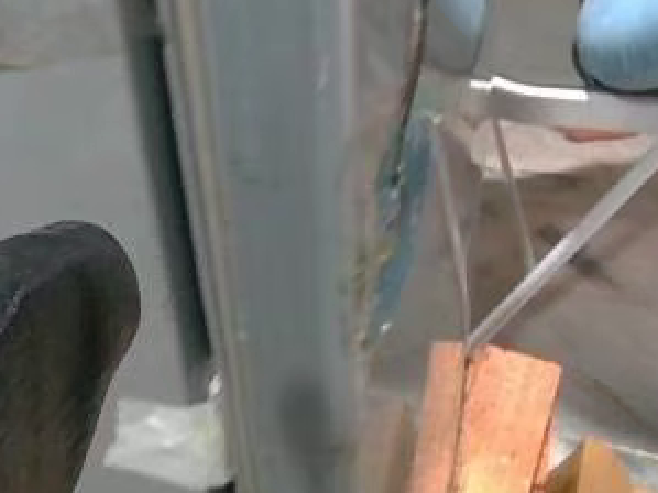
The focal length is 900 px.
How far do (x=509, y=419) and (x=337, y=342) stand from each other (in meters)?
0.667

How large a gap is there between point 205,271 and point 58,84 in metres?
0.058

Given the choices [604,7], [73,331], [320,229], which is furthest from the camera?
[604,7]

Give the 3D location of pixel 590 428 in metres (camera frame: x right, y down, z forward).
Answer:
(0.322, 0.222, 1.099)

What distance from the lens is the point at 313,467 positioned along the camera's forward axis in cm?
26.4

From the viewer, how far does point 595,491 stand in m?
0.946

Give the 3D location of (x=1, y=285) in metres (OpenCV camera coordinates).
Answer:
(-0.027, 0.003, 0.075)

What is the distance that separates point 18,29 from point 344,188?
0.078 metres

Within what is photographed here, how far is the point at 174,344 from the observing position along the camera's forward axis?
23.6cm

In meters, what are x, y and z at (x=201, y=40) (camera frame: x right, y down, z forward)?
(-0.026, -0.042, 0.181)

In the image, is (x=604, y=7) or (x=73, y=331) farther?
(x=604, y=7)

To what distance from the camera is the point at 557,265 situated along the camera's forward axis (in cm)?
103.3

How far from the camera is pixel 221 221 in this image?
0.692ft

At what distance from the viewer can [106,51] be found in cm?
18.6

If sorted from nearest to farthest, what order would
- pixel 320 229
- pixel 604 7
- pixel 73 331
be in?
pixel 73 331
pixel 320 229
pixel 604 7

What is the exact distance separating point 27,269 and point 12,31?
0.413 ft

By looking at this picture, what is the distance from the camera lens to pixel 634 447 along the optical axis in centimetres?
107.5

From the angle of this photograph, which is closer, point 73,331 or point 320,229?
point 73,331

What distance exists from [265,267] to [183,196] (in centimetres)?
2.6

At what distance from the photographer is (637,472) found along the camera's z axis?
41.19 inches

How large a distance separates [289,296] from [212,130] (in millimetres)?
49

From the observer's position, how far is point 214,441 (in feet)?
0.857

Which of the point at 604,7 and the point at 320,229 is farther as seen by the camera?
the point at 604,7
